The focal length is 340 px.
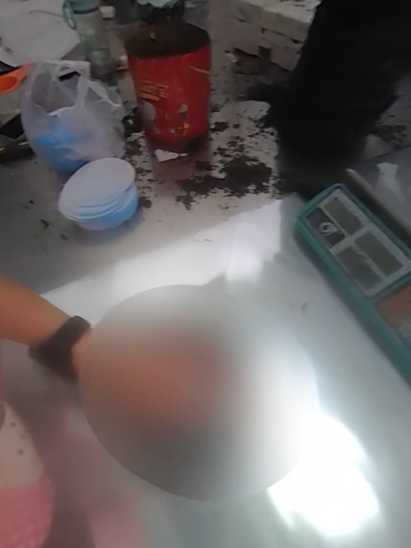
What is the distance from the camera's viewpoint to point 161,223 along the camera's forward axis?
0.63 metres

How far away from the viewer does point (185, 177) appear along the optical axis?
0.70 m

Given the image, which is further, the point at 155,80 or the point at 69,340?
the point at 155,80

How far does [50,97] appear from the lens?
0.69 metres

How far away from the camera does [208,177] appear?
0.70 meters

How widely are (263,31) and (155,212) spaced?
607mm

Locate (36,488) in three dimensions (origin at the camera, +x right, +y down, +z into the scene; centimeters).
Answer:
(-12.7, 16.1, 26.3)

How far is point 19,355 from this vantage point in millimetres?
465

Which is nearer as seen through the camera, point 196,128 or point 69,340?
point 69,340

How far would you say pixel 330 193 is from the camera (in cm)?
55.9

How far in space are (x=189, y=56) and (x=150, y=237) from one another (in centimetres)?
35.1

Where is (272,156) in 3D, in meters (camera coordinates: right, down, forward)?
(0.143, -0.253, 0.729)

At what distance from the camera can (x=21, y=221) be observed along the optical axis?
26.40 inches

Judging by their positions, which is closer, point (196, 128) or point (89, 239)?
point (89, 239)

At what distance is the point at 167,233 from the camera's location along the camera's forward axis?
2.053 feet

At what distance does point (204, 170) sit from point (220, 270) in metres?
0.24

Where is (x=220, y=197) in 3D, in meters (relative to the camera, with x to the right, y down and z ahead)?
(0.028, -0.150, 0.666)

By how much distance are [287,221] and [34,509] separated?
20.34 inches

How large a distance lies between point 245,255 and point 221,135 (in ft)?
1.13

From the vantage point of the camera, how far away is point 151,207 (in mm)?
652

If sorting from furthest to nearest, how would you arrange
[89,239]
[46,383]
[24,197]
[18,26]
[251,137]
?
[18,26]
[251,137]
[24,197]
[89,239]
[46,383]

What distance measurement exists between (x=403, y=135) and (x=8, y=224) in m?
0.87

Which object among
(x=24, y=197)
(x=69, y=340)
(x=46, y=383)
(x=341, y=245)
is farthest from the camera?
(x=24, y=197)
